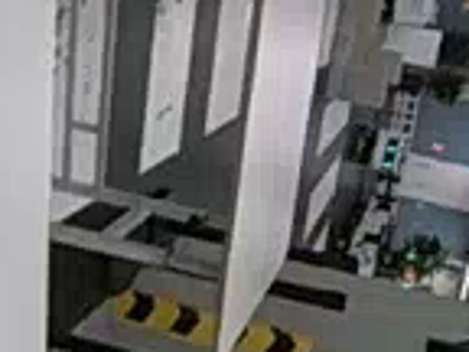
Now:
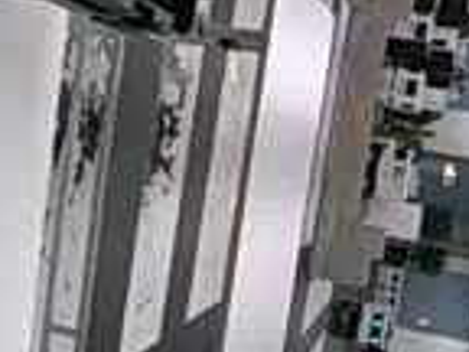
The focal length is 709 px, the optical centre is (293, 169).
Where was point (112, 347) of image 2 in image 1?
[134, 150]
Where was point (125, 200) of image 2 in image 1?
[139, 5]
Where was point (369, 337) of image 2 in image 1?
[383, 161]
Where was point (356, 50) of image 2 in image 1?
out of view
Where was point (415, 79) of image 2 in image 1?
out of view
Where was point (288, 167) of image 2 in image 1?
out of view
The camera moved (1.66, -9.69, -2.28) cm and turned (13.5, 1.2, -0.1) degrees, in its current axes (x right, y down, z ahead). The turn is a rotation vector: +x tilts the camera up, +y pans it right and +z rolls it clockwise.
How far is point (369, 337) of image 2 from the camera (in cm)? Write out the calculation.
Match in image 1: (383, 161)
Lens distortion: small
Corrected for the turn = (383, 161) rotated by (-13.5, -1.2, 0.1) degrees = (370, 331)
Disparity in y = 331 - 337 = -6 px, too small to triangulate
Depth ≈ 1134.0 cm
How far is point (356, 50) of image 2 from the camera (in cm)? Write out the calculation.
Match in image 1: out of view, so can't triangulate
Depth ≈ 700.7 cm
